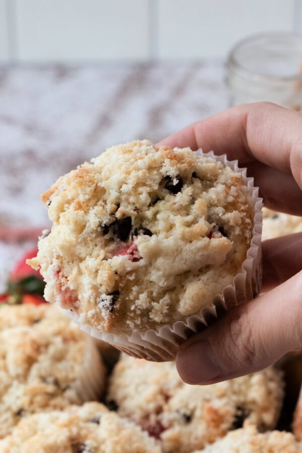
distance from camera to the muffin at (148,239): 250 millimetres
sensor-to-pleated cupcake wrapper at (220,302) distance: 258 millimetres
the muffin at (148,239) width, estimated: 70 millimetres
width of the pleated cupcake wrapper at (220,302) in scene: 64 millimetres
